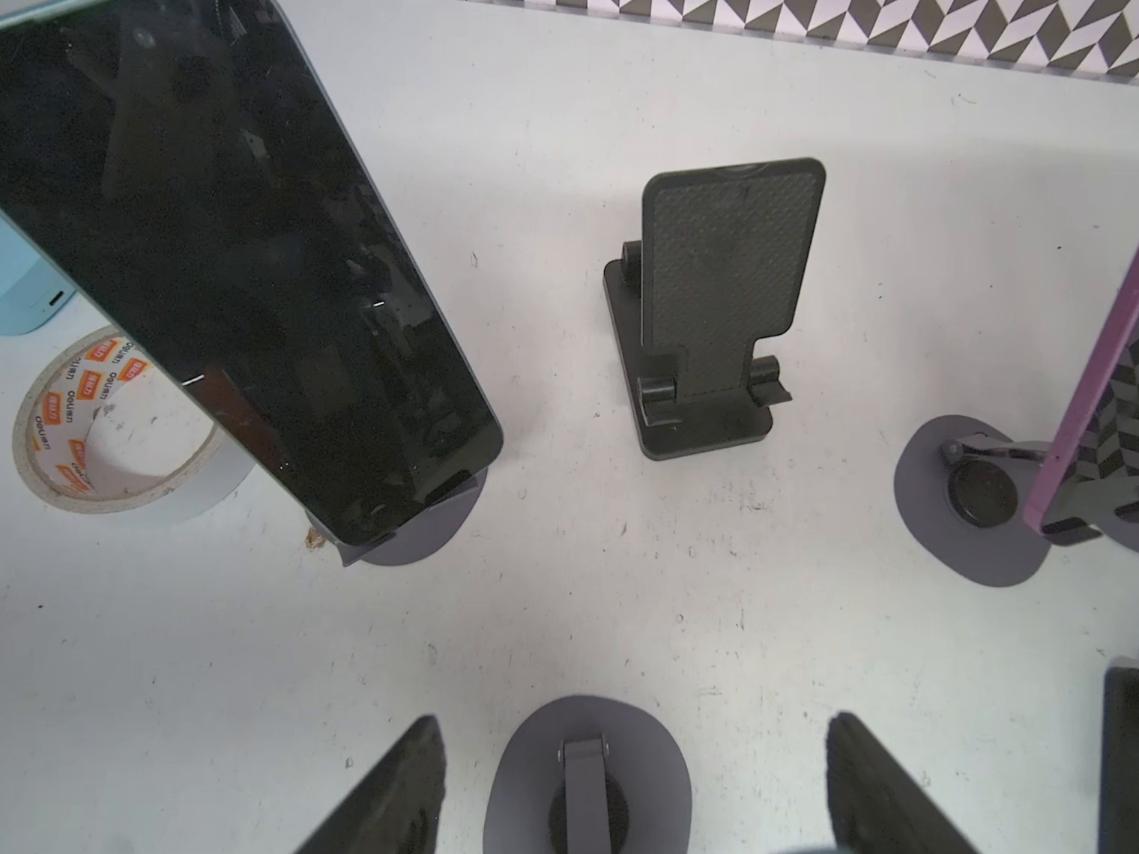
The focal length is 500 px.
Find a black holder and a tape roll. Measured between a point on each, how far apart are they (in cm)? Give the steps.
Black holder: at (700, 286), depth ≈ 20.9 cm
Tape roll: at (121, 451), depth ≈ 24.7 cm
Gap across the image ≈ 28.7 cm
Depth gap = 24.7 − 20.9 = 3.8 cm
Total distance = √(gap across the image² + depth gap²) = √(28.7² + 3.8²) = 29.0 cm
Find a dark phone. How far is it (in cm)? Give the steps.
Location: (136, 117)
Edge pixels: (126, 332), (339, 122)
Span in pixels = √((339 − 126)² + (332 − 122)²) = 299 px
Actual span ≈ 7.3 cm
Depth = focal length × actual span / span in pixels = 500 × 7.3 / 299 = 12.2 cm
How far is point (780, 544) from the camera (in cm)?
25.3
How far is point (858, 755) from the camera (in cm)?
7.7
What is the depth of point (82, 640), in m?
0.217
